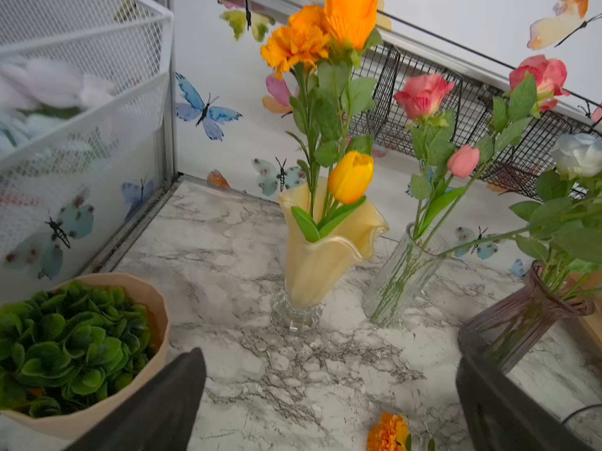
Robot, how far forward along the tool axis is the tan pot at (76, 422) from your fingertips (centimetres)? -> 7.2 centimeters from the fingertips.
Looking at the image, is the tan pot at (76, 422) situated on the gripper's left or right? -> Looks like left.
